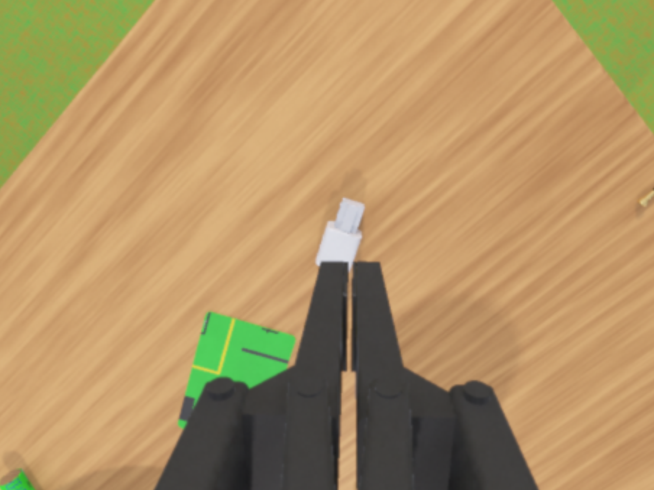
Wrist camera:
### Between the bolt at (653, 192) and the card at (235, 356), what's closest to the camera? Return JSON.
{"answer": "bolt"}

### depth from camera for the plug at (342, 234)
[centimeters] Return JSON.
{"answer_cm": 24.3}

### Is point (80, 417) or point (102, 119) the nearer one? Return JSON.
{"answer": "point (102, 119)"}

### distance camera point (442, 273)
[centimeters] Return JSON.
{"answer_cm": 26.2}

